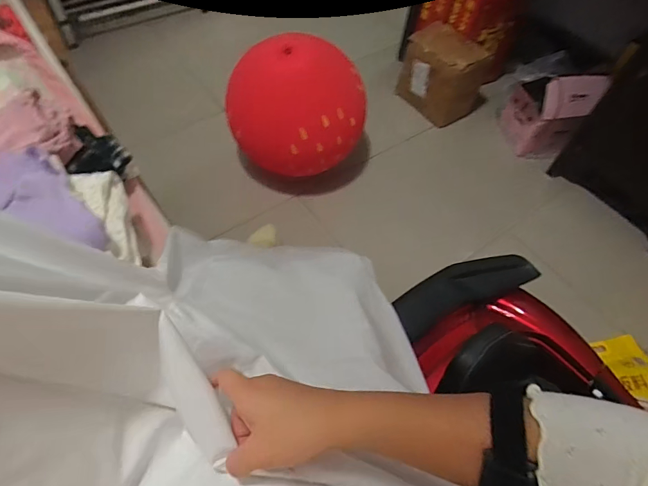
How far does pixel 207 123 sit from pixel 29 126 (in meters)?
0.98

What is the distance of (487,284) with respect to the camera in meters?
0.82

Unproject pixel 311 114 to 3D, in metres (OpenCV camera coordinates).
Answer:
(-0.034, -0.350, 1.118)

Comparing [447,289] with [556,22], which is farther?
[556,22]

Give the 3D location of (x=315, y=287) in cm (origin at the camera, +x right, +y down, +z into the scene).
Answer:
(-1.0, 5.7, 52.0)

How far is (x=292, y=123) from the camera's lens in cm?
113.5

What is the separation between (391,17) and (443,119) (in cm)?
74.4

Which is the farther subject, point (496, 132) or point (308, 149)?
point (496, 132)

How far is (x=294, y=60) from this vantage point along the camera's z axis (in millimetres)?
1096

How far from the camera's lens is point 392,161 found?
4.921 ft

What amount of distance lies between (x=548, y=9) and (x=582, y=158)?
54.0 cm

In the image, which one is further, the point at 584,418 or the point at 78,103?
the point at 78,103

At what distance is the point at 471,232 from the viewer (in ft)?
4.98

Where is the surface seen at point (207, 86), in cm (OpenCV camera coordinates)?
(-45.1, -60.8, 159.3)

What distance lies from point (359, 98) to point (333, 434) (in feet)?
3.42

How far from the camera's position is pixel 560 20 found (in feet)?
4.67

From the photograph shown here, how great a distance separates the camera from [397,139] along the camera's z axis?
5.089 ft

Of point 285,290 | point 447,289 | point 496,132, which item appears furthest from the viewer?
point 496,132

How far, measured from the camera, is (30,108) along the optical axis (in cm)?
58.2

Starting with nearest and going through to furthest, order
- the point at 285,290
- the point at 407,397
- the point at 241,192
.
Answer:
the point at 407,397, the point at 285,290, the point at 241,192

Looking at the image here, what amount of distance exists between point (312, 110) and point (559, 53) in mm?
1000

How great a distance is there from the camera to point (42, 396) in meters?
0.25

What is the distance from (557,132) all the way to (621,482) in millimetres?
1507
